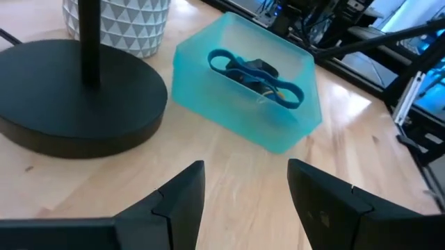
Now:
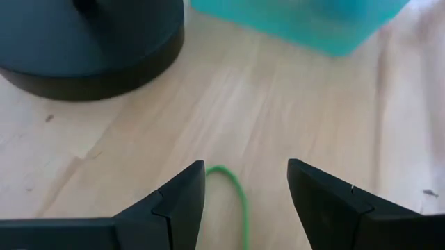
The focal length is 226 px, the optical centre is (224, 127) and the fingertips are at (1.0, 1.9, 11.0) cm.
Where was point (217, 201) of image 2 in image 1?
out of view
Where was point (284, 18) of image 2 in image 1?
[239, 118]
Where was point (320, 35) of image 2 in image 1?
[264, 135]
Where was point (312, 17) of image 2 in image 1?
[258, 122]
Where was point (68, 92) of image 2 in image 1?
[57, 148]
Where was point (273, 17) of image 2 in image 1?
[231, 117]
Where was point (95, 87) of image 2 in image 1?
[82, 148]
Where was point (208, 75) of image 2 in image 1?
[177, 151]
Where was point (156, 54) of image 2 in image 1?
[141, 130]
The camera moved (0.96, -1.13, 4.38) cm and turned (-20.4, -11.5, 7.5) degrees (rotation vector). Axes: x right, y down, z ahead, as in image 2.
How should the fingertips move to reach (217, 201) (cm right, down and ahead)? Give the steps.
Match in image 1: out of view, so can't triangulate
Depth ≈ 14.3 cm
Right of the camera = (x - centre x) · depth / focal length = (217 - 224) · 14.3 / 226 = -0.4 cm
Down from the camera = (y - centre y) · depth / focal length = (201 - 127) · 14.3 / 226 = 4.7 cm
From the fingertips = (right, down, depth) - fingertips = (-0.4, 4.7, 14.3) - (1.0, 1.9, 11.0) = (-1.4, 2.8, 3.3) cm
If I closed now, would that point be between the fingertips? no
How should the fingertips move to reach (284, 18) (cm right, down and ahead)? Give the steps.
Match in image 1: (239, 118)
Lens distortion: small
With the camera's turn undone = (239, 118) rotated by (20.4, 11.5, -7.5) degrees = (282, 25)
Shift in y = 25 - 18 = 7 px, too small to triangulate
Depth ≈ 19.9 cm
Right of the camera = (x - centre x) · depth / focal length = (284 - 224) · 19.9 / 226 = 5.3 cm
Down from the camera = (y - centre y) · depth / focal length = (18 - 127) · 19.9 / 226 = -9.6 cm
From the fingertips = (right, down, depth) - fingertips = (5.3, -9.6, 19.9) - (1.0, 1.9, 11.0) = (4.3, -11.5, 8.9) cm
If I closed now, would that point be between the fingertips? no
